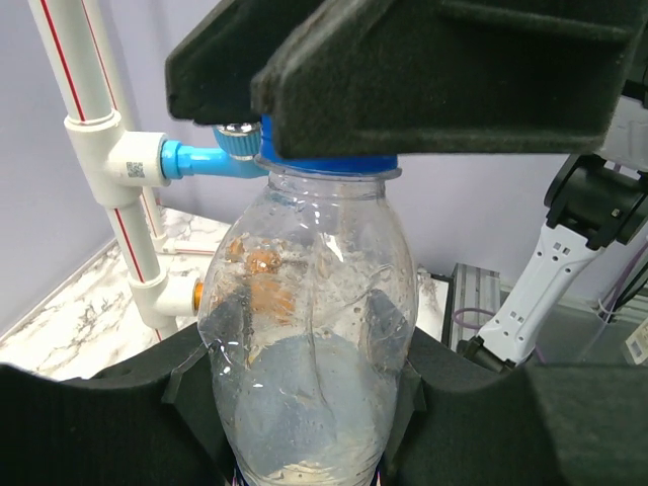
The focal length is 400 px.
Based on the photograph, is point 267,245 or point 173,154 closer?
point 267,245

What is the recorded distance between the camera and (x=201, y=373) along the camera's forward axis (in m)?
0.083

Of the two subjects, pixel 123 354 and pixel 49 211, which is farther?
pixel 49 211

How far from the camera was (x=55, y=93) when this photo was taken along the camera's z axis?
674mm

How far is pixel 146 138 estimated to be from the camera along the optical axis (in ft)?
0.875

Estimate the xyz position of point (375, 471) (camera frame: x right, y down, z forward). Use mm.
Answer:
(11, 52, 92)

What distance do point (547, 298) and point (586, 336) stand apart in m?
0.387

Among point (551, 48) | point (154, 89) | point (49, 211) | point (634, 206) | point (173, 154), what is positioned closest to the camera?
point (551, 48)

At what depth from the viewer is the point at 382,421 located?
0.082 meters

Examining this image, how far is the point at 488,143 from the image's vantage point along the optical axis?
81 mm

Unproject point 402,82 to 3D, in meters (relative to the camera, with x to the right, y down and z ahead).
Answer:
(0.012, -0.027, 0.065)

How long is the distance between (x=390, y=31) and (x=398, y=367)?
0.063 m

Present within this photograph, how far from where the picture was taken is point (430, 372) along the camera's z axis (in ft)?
0.252

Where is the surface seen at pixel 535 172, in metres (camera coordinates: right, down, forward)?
(0.368, -0.133, 0.697)

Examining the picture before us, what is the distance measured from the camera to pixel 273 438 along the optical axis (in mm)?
85

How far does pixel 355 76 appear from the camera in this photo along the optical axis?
0.197 feet

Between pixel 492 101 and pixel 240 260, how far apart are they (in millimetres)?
61

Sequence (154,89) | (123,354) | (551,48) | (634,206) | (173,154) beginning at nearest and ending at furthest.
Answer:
(551,48) → (173,154) → (634,206) → (123,354) → (154,89)

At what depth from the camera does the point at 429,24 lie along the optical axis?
64mm

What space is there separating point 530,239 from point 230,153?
704 mm

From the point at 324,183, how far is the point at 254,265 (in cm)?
2.3

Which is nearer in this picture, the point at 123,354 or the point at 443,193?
the point at 123,354

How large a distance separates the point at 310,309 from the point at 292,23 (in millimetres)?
66
